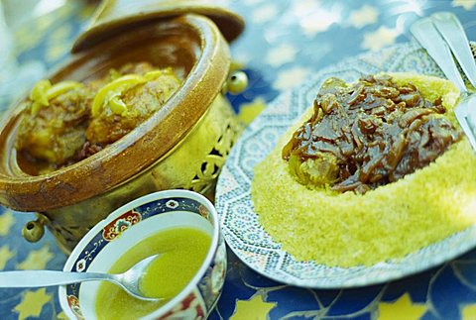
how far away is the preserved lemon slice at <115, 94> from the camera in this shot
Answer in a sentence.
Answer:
Looking through the camera, the preserved lemon slice at <115, 94> is about 78.2 cm away.
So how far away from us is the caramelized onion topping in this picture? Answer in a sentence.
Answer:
From the viewpoint of this photo, the caramelized onion topping is 67.1 cm away.
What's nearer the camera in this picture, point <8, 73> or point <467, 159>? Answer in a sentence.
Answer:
Between point <8, 73> and point <467, 159>, the lens is nearest to point <467, 159>.
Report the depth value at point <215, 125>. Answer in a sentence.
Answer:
From where the picture was taken, point <215, 125> is about 77.3 cm away.
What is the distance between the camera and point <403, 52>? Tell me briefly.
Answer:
Along the camera's viewing axis, point <403, 52> is 78.1 cm out.
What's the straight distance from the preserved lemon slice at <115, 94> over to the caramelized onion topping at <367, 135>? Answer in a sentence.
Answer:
The distance separating the preserved lemon slice at <115, 94> and the caramelized onion topping at <367, 135> is roughly 25.2 cm.
